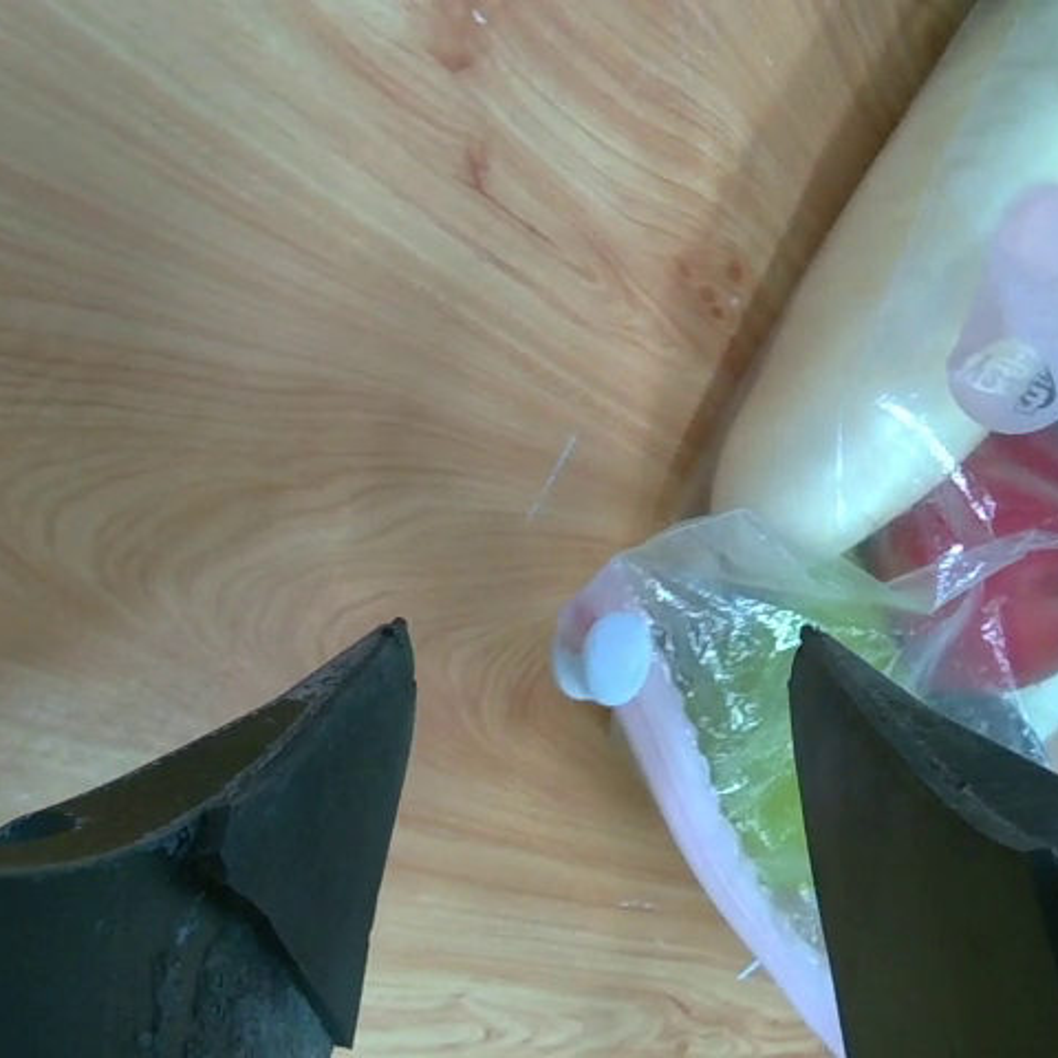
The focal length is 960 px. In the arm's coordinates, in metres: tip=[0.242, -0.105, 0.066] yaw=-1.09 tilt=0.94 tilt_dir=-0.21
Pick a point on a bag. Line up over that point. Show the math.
Bag: at (1043, 457)
Spot straight below the gripper: (572, 637)
Error right in the picture ≈ 0.108 m
Error up in the picture ≈ 0.024 m
Picture right, in the arm's axes = (cos(yaw), sin(yaw)) = (cos(-1.09), sin(-1.09)) = (0.462, -0.887)
Picture up, in the arm's axes = (-sin(yaw), cos(yaw)) = (0.887, 0.462)
Move = error right · picture right + error up · picture up = 0.108 · (0.462, -0.887) + 0.024 · (0.887, 0.462) = (0.071, -0.085) m
Goal = tip + move = (0.242, -0.105) + (0.071, -0.085) = (0.313, -0.190) m
Length of the move = √(0.071² + (-0.085)²) = 0.111 m
Lined up before moving (within 0.02 m)? 0.111 ≥ 0.02, so no
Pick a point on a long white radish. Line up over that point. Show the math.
Long white radish: at (992, 221)
Spot straight below the gripper: (572, 637)
Error right in the picture ≈ 0.113 m
Error up in the picture ≈ 0.074 m
Picture right, in the arm's axes = (cos(yaw), sin(yaw)) = (cos(-1.09), sin(-1.09)) = (0.462, -0.887)
Picture up, in the arm's axes = (-sin(yaw), cos(yaw)) = (0.887, 0.462)
Move = error right · picture right + error up · picture up = 0.113 · (0.462, -0.887) + 0.074 · (0.887, 0.462) = (0.118, -0.066) m
Goal = tip + move = (0.242, -0.105) + (0.118, -0.066) = (0.360, -0.171) m
Length of the move = √(0.118² + (-0.066)²) = 0.135 m
Lined up before moving (within 0.02 m)? 0.135 ≥ 0.02, so no
